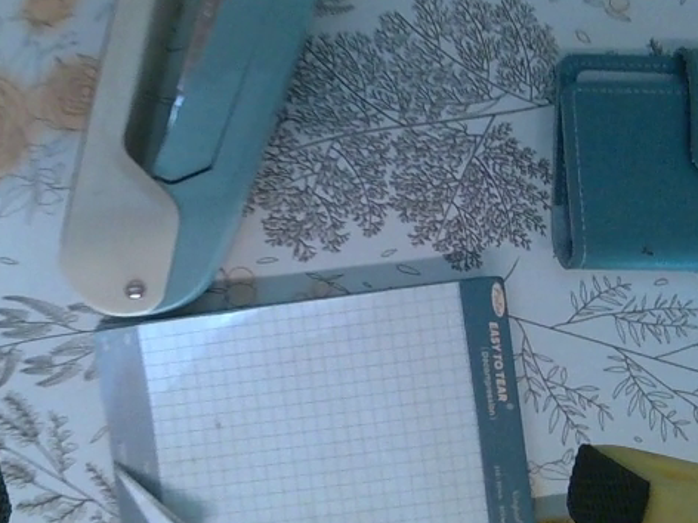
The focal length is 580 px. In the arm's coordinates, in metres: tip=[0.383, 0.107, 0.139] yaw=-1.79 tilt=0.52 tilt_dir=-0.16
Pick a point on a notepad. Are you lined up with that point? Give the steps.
Notepad: at (321, 414)
Where the gripper would land: (295, 383)
Gap right in the image: about 0.008 m
Gap up in the image: about -0.010 m
Image right, in the arm's axes = (cos(yaw), sin(yaw)) = (cos(-1.79), sin(-1.79)) = (-0.217, -0.976)
Image up, in the arm's axes = (-sin(yaw), cos(yaw)) = (0.976, -0.217)
Move = gap right * image right + gap up * image up = 0.008 * (-0.217, -0.976) + (-0.010) * (0.976, -0.217) = (-0.011, -0.006) m
Goal = tip + move = (0.383, 0.107) + (-0.011, -0.006) = (0.372, 0.101) m
Distance to move = sqrt((-0.011)^2 + (-0.006)^2) = 0.013 m
Lined up (within 0.02 m)? 0.013 < 0.02, so yes
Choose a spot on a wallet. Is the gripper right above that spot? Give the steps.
Wallet: at (654, 155)
Where the gripper would land: (295, 383)
Gap right in the image: about 0.128 m
Gap up in the image: about 0.078 m
Image right, in the arm's axes = (cos(yaw), sin(yaw)) = (cos(-1.79), sin(-1.79)) = (-0.217, -0.976)
Image up, in the arm's axes = (-sin(yaw), cos(yaw)) = (0.976, -0.217)
Move = gap right * image right + gap up * image up = 0.128 * (-0.217, -0.976) + 0.078 * (0.976, -0.217) = (0.048, -0.142) m
Goal = tip + move = (0.383, 0.107) + (0.048, -0.142) = (0.431, -0.035) m
Distance to move = sqrt(0.048^2 + (-0.142)^2) = 0.150 m
Lined up (within 0.02 m)? 0.150 >= 0.02, so no
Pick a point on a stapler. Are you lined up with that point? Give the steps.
Stapler: at (195, 96)
Where the gripper would land: (295, 383)
Gap right in the image: about -0.030 m
Gap up in the image: about 0.096 m
Image right, in the arm's axes = (cos(yaw), sin(yaw)) = (cos(-1.79), sin(-1.79)) = (-0.217, -0.976)
Image up, in the arm's axes = (-sin(yaw), cos(yaw)) = (0.976, -0.217)
Move = gap right * image right + gap up * image up = -0.030 * (-0.217, -0.976) + 0.096 * (0.976, -0.217) = (0.100, 0.008) m
Goal = tip + move = (0.383, 0.107) + (0.100, 0.008) = (0.483, 0.115) m
Distance to move = sqrt(0.100^2 + 0.008^2) = 0.100 m
Lined up (within 0.02 m)? 0.100 >= 0.02, so no
